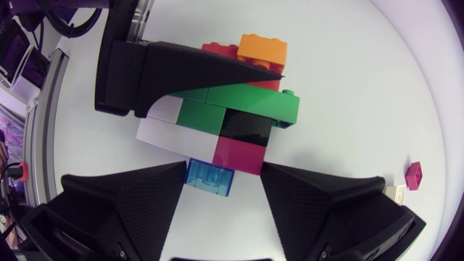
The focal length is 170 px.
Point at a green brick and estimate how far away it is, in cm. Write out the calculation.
Position in the image: (200, 114)
Endpoints: (197, 129), (204, 103)
Size in the image = √((204 - 197)² + (129 - 103)²) = 27 px
Physical size ≈ 2.0 cm
Depth = focal length × physical size / size in the image = 170 × 2.0 / 27 = 12.6 cm
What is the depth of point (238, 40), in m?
0.179
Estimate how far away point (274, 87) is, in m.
0.115
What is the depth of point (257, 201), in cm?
12.7
